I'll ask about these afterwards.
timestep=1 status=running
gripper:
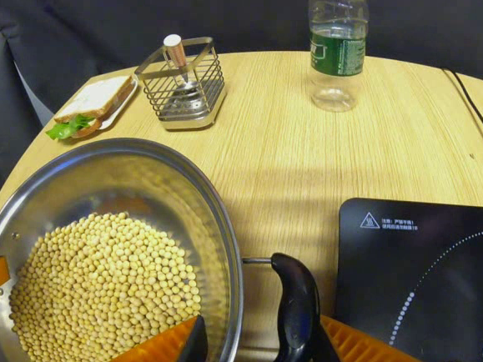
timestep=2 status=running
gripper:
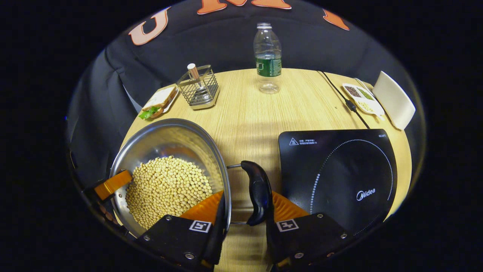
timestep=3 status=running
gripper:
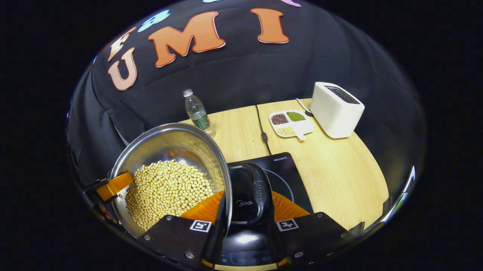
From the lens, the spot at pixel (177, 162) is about 211 mm away.
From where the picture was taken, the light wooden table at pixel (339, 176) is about 209 mm away.
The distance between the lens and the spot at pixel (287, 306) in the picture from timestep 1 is 117 mm.
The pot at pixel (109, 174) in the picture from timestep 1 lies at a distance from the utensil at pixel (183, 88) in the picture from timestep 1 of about 159 mm.
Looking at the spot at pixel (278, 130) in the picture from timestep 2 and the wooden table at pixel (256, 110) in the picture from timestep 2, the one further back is the wooden table at pixel (256, 110) in the picture from timestep 2.
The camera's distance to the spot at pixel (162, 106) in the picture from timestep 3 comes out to 471 mm.
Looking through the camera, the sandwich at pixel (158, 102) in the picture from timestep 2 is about 299 mm away.
